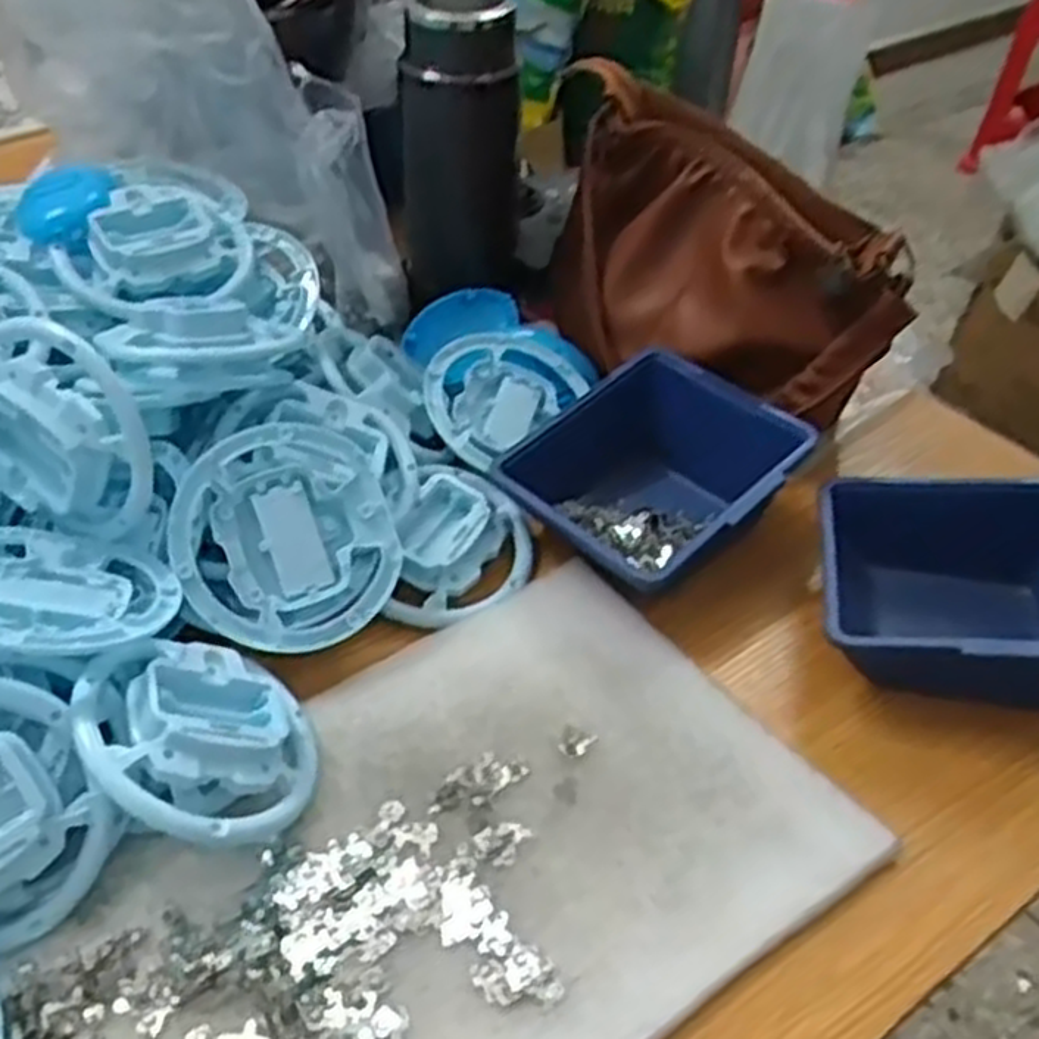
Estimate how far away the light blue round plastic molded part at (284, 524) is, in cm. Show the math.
Edge pixels: (166, 544), (400, 544)
Real span ≈ 11.1 cm
Span in pixels = 400 − 166 = 234 px
Focal length ≈ 1070 px
Depth = focal length × real span / span in pixels = 1070 × 11.1 / 234 = 50.8 cm
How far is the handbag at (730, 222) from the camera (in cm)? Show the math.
Edge pixels: (571, 67), (913, 282)
Real span ≈ 24.3 cm
Span in pixels = √((913 − 571)² + (282 − 67)²) = 404 px
Depth = focal length × real span / span in pixels = 1070 × 24.3 / 404 = 64.4 cm
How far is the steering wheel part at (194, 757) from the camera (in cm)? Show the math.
Edge pixels: (73, 739), (315, 739)
Real span ≈ 10.1 cm
Span in pixels = 315 − 73 = 242 px
Depth = focal length × real span / span in pixels = 1070 × 10.1 / 242 = 44.7 cm
